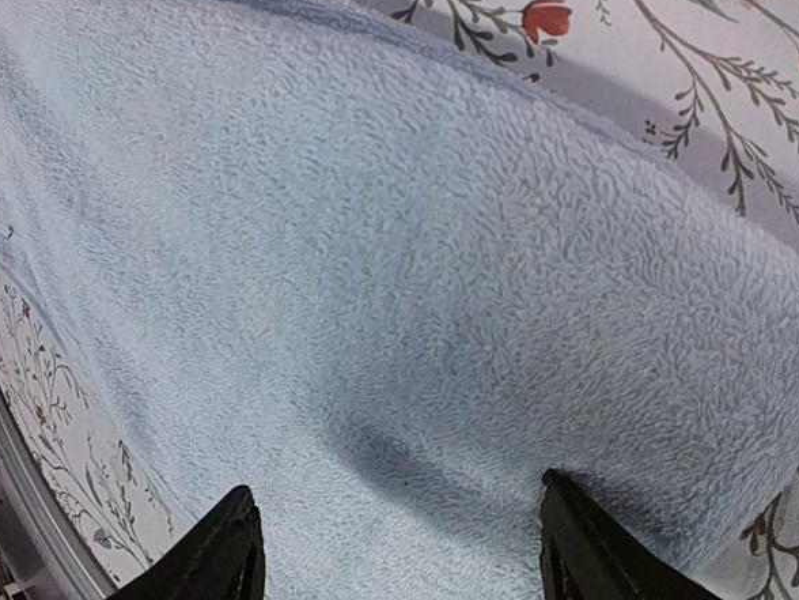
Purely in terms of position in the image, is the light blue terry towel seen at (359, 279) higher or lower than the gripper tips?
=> higher
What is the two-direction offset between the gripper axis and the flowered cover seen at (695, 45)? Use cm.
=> right: 6.2 cm; up: 9.8 cm
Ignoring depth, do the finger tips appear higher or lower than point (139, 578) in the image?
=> higher
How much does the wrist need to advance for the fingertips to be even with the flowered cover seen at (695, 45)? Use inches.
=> 1.0 in
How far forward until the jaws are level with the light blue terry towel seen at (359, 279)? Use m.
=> 0.030 m
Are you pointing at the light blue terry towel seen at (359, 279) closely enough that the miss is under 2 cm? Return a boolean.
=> false
